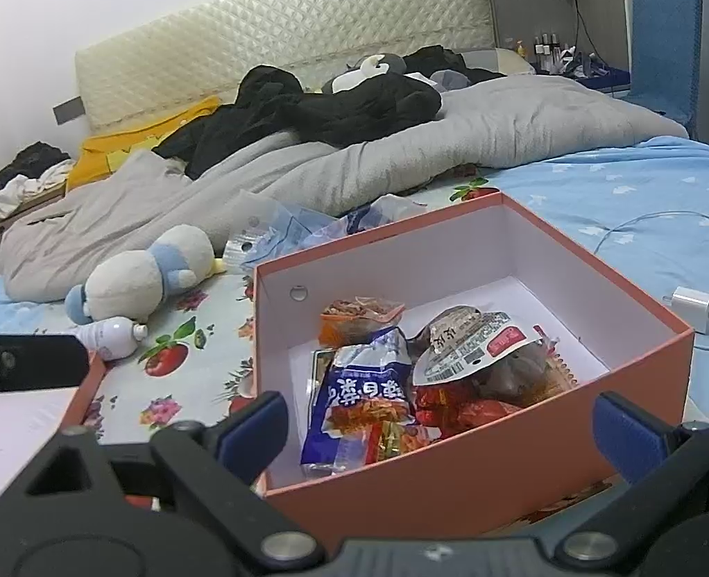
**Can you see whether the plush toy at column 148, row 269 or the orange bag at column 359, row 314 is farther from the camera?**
plush toy

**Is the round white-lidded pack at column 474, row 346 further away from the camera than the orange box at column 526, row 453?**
yes

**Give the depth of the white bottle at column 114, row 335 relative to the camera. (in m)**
0.67

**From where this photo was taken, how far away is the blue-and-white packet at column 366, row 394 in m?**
0.45

